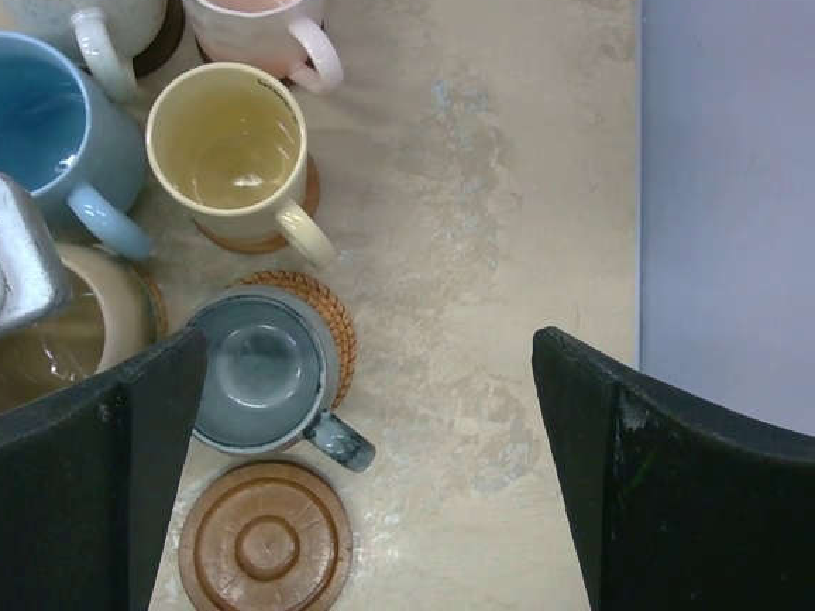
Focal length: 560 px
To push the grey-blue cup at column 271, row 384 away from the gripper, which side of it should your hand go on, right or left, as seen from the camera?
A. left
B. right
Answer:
B. right
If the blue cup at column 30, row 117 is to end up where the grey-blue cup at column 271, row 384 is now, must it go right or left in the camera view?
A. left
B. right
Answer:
B. right
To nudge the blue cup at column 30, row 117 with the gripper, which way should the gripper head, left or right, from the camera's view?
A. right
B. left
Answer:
B. left
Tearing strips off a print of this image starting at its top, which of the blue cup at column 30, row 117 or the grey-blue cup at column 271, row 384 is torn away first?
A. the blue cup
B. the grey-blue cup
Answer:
A. the blue cup
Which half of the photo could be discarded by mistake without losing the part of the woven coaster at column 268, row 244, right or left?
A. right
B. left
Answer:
A. right
